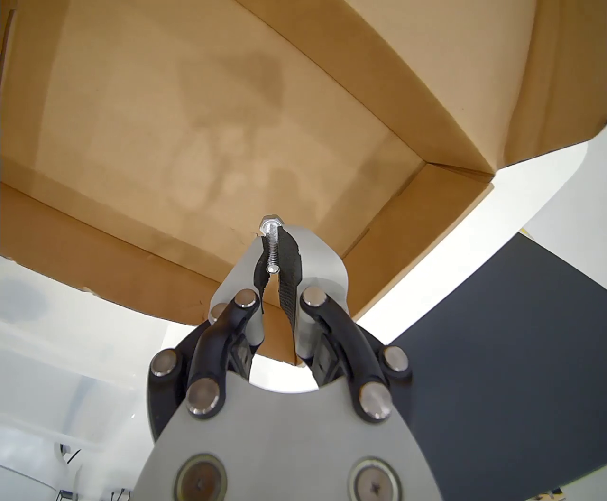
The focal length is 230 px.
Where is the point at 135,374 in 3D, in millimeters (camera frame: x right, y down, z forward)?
(-225, 189, 320)

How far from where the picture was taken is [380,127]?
17.0 centimetres

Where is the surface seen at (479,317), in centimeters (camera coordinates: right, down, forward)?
(61.3, 24.2, 69.9)

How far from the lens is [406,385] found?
0.06 metres

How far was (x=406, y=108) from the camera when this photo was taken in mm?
129

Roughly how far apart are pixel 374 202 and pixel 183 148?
0.531 feet

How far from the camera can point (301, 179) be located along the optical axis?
0.614ft

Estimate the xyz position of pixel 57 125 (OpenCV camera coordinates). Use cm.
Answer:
(-17.0, -8.7, 15.4)

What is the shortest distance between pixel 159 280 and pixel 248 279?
0.14m

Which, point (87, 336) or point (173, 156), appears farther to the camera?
point (87, 336)

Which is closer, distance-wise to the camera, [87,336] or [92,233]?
[92,233]

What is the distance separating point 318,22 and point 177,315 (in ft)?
0.69

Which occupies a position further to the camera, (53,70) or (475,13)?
(53,70)

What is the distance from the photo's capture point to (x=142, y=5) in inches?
4.93

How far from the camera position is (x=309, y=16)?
4.10 inches

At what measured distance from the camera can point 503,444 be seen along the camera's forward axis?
0.51 metres

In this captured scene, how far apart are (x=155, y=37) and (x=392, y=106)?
15.6 cm

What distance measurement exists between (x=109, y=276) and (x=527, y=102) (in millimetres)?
311

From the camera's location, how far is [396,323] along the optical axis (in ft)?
0.96

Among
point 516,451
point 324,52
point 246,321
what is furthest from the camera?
point 516,451

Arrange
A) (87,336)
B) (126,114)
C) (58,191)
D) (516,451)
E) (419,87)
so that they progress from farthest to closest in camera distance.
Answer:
(516,451) → (87,336) → (58,191) → (126,114) → (419,87)

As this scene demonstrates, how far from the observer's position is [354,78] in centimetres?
13.4

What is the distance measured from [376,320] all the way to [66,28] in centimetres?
38.4
